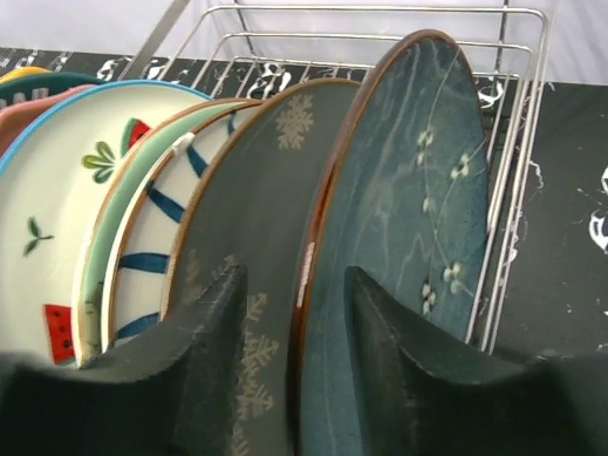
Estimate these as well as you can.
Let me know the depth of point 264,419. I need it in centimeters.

19 centimeters

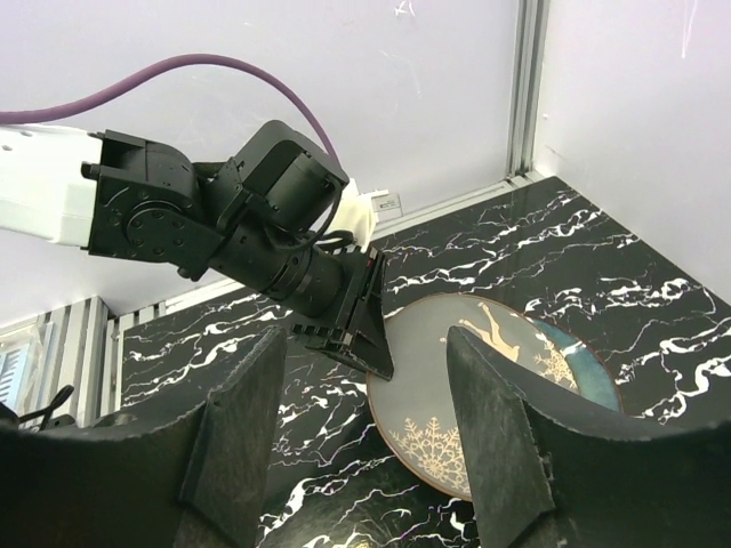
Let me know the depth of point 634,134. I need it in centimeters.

55 centimeters

